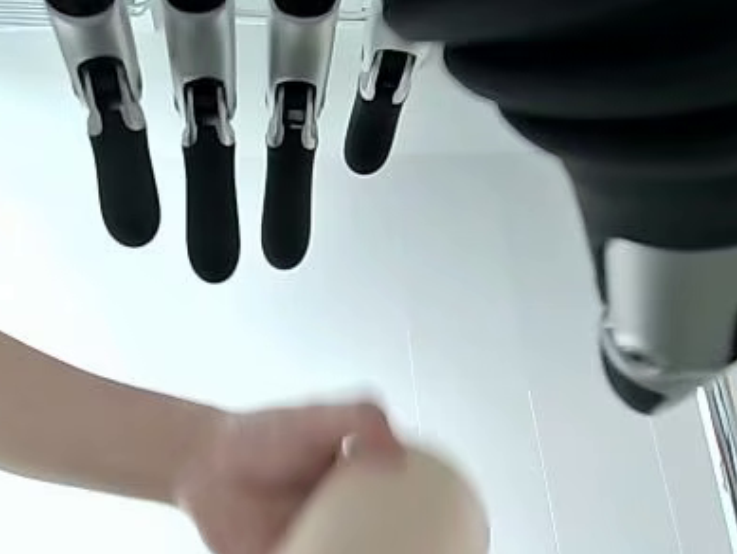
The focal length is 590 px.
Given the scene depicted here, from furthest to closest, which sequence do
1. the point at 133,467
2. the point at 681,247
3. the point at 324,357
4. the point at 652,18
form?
the point at 324,357 > the point at 133,467 > the point at 681,247 > the point at 652,18

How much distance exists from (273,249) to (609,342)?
0.120 m

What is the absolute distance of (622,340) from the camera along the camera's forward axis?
109 mm

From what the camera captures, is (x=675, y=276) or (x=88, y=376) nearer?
(x=675, y=276)

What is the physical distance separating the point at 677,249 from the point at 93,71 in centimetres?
11.8

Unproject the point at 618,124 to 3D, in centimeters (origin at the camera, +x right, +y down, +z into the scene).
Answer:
(3.0, -1.9, 7.6)

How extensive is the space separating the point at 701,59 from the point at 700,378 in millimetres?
66

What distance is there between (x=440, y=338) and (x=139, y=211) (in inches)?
37.47

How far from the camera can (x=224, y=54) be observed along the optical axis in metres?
0.150

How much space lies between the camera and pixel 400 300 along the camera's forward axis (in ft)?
3.556

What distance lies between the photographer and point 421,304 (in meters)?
1.087

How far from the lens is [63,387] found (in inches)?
13.89

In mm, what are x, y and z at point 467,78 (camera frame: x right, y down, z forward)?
(13, -26, 80)

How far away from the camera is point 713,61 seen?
0.213 feet

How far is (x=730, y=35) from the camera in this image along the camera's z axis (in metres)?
0.062

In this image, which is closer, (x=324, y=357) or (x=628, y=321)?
(x=628, y=321)

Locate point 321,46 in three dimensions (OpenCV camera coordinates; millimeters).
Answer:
(-13, -63, 159)

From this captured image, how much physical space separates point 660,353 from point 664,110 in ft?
0.164

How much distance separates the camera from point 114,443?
13.03 inches

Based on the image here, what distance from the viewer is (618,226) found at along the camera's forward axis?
3.57 inches

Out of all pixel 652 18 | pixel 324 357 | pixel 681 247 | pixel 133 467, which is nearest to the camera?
pixel 652 18

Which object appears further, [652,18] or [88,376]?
[88,376]

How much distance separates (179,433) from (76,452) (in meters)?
0.063
